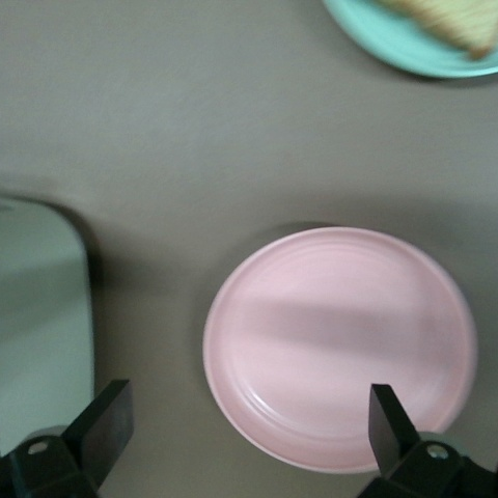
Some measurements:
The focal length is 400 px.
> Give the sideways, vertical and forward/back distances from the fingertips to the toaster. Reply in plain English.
Go 14.2 centimetres to the left, 1.3 centimetres up and 6.0 centimetres forward.
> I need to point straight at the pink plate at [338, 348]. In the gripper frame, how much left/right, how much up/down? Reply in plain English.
The alignment correction needed for the pink plate at [338, 348] in the gripper frame is 5.9 centimetres to the right and 2.7 centimetres down.
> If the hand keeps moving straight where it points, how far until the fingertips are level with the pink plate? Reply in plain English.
15.5 centimetres or so.
